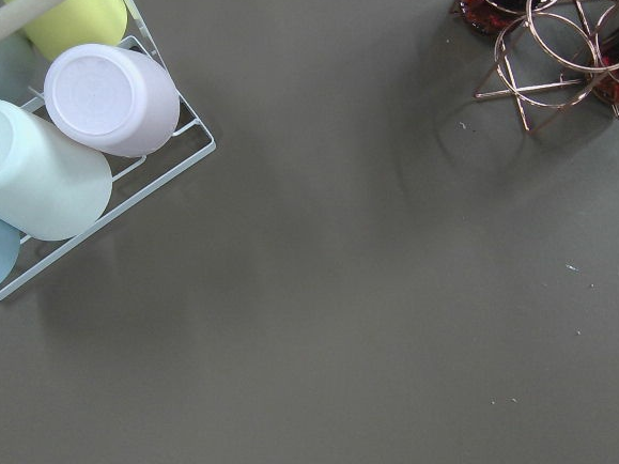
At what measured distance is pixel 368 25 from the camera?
47.3 centimetres

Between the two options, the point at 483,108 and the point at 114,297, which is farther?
the point at 483,108

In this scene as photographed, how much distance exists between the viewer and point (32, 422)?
0.391 metres

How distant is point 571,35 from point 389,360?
354 millimetres

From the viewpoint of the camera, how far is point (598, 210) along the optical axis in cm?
44.7

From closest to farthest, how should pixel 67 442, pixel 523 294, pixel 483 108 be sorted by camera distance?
pixel 67 442 < pixel 523 294 < pixel 483 108

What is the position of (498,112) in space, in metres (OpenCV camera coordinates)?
(0.175, -0.110, 0.461)

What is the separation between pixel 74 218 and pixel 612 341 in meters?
0.434

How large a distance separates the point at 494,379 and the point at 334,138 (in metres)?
0.246

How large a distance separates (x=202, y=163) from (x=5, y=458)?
11.15 inches

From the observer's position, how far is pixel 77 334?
1.332 feet

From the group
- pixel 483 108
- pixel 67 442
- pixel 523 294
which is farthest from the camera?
pixel 483 108

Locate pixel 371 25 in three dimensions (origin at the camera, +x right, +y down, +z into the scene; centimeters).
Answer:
(5.9, -19.7, 47.3)

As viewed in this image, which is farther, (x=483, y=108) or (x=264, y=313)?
(x=483, y=108)

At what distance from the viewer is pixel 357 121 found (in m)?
0.453

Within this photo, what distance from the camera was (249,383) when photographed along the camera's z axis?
1.326 feet

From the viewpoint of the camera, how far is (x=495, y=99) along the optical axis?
0.464m

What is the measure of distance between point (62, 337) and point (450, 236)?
0.337 meters

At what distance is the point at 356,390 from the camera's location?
0.407 m

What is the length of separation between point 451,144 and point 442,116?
2.9 centimetres

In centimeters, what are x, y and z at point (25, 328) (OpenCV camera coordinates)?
(-23.4, 8.0, 40.5)

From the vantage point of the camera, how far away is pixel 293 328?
16.31 inches

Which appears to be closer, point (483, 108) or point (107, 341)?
point (107, 341)
